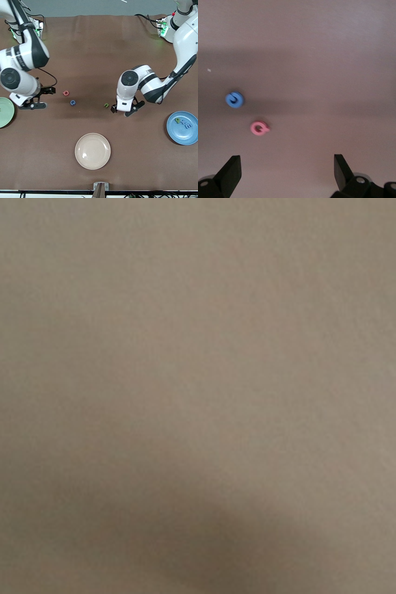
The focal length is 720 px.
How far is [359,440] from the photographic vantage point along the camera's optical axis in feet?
0.606

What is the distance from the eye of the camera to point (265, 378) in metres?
0.184

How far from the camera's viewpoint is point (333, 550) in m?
0.187

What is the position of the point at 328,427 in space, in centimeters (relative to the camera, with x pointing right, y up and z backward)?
(3.4, -0.8, -18.5)

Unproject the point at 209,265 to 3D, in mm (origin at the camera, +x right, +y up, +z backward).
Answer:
(3, 32, -182)

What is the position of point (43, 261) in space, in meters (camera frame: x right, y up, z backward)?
(-0.038, 0.033, -0.183)

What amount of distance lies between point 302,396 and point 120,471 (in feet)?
0.167

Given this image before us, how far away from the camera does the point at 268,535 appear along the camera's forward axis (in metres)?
0.187

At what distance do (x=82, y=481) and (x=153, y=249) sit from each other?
2.43 inches

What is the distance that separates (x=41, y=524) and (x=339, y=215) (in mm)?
109

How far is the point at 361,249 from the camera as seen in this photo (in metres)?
0.181

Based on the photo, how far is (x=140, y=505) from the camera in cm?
18.7

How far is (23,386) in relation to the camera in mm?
185

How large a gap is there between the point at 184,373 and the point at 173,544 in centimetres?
4.5

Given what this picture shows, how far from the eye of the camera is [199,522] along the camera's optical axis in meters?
0.187

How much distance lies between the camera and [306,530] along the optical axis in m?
0.187

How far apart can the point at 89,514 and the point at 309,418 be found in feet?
0.204

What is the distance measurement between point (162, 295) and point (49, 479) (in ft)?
0.182
